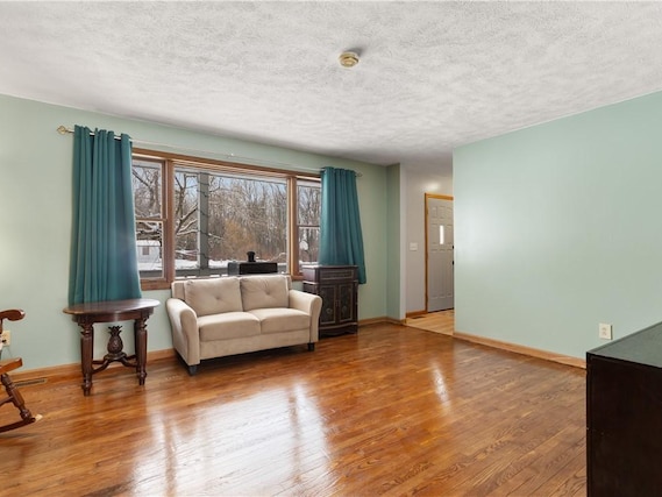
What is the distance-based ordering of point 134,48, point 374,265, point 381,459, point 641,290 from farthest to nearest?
point 374,265, point 641,290, point 134,48, point 381,459

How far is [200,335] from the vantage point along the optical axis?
3341 mm

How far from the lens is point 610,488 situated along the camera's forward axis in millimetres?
1019

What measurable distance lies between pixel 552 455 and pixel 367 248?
3.80 metres

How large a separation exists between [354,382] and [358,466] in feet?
3.93

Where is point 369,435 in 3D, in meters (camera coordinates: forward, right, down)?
(2.16, 0.23, 1.12)

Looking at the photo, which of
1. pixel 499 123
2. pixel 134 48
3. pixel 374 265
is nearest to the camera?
pixel 134 48

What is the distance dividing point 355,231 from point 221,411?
10.4ft

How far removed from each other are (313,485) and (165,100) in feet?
10.2

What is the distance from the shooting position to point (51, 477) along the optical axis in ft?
6.04

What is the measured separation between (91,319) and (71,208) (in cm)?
114

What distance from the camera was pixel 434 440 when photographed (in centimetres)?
209

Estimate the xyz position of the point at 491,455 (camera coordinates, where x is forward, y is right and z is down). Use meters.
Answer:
(1.93, 0.87, 1.13)

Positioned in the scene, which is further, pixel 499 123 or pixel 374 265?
pixel 374 265

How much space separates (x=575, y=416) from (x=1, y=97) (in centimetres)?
503

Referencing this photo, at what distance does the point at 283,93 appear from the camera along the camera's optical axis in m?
3.01

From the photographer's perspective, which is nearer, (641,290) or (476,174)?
(641,290)

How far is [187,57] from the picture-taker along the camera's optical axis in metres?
2.45

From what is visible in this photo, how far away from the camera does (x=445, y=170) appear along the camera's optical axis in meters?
5.95

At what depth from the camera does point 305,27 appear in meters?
2.08

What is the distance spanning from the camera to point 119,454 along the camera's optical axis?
203 cm

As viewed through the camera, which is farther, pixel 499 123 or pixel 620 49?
pixel 499 123

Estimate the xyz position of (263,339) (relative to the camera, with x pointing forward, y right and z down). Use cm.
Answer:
(367, -68, 92)
